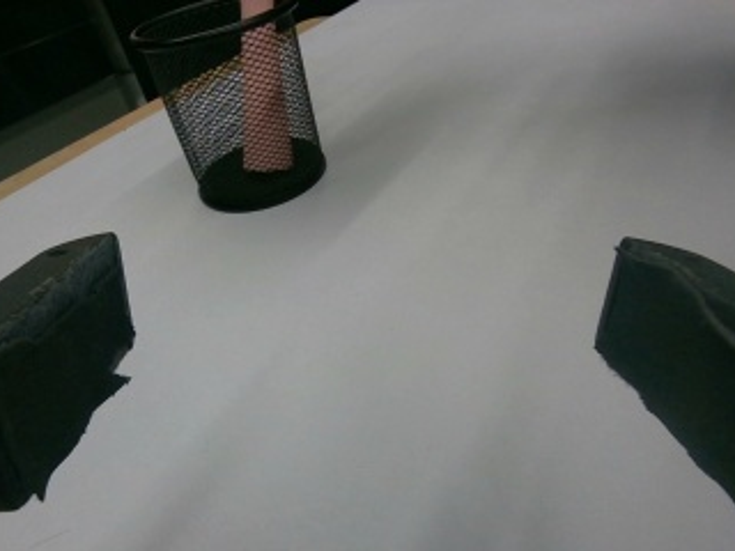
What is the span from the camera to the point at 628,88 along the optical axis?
0.35 meters

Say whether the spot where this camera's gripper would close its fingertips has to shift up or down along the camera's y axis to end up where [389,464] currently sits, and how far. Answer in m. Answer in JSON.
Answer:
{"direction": "down", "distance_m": 0.065}

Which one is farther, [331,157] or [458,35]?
[458,35]

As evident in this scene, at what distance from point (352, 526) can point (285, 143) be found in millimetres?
205

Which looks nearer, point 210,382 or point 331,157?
point 210,382

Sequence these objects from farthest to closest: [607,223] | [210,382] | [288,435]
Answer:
[607,223] → [210,382] → [288,435]

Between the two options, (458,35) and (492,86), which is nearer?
(492,86)

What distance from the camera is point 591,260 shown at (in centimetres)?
22.0

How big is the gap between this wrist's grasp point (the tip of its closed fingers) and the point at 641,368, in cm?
5.7

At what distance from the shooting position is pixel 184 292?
9.49 inches

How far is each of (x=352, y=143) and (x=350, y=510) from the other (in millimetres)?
250

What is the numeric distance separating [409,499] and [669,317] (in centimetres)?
10.1

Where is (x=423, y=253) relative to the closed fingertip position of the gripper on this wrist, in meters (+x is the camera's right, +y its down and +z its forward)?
(0.030, -0.006, 0.131)

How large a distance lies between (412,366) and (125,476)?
4.29 inches

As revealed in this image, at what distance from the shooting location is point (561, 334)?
0.19 meters

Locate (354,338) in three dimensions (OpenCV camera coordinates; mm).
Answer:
(-6, 26, 203)

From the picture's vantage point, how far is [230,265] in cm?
25.3

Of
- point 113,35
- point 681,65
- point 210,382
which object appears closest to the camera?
point 210,382

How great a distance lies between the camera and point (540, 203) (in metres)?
0.26

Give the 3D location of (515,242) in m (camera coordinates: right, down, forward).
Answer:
(0.068, -0.015, 0.237)

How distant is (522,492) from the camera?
14.8 centimetres

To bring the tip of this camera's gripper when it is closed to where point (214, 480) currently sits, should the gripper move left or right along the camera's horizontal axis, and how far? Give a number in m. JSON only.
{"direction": "left", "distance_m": 0.047}

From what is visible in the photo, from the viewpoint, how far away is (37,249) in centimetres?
29.6

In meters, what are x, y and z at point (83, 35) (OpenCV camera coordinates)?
(-0.935, -0.793, 1.564)

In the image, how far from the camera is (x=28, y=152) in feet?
4.99

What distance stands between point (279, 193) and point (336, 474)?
17.6 cm

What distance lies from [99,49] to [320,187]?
5.714ft
